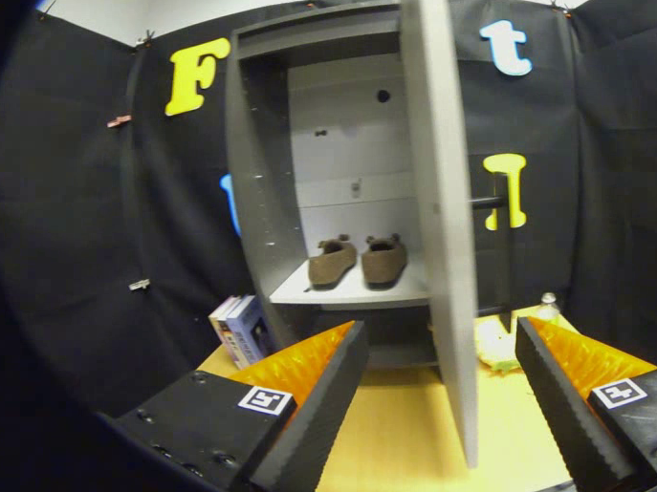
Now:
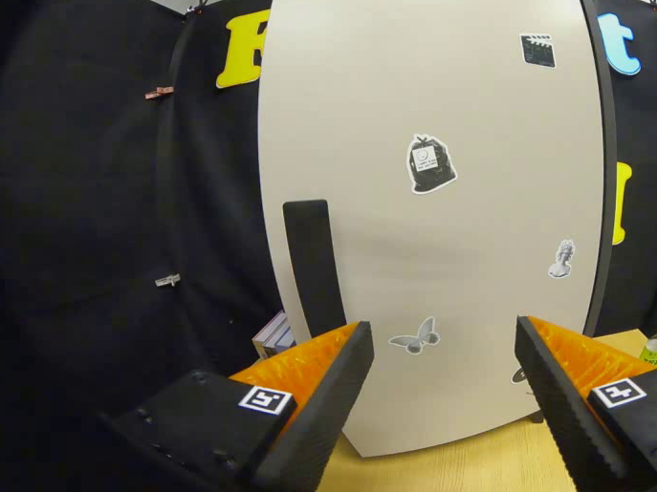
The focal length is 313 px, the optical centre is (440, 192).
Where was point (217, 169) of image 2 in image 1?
[172, 185]
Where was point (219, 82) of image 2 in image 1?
[168, 110]
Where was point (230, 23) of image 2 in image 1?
[174, 56]
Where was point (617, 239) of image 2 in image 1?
[517, 222]
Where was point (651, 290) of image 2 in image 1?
[567, 268]
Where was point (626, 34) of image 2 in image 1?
[519, 38]
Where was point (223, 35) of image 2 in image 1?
[168, 67]
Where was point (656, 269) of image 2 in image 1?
[567, 248]
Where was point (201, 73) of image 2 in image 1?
[152, 102]
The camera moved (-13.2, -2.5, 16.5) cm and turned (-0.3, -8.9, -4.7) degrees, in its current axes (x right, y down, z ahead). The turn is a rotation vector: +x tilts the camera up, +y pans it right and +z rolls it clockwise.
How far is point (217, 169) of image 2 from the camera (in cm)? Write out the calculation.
In image 1: (172, 185)
Lens distortion: too large to triangulate
Depth ≈ 73.1 cm
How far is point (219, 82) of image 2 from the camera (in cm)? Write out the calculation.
In image 1: (168, 110)
Lens distortion: too large to triangulate
Depth ≈ 69.6 cm
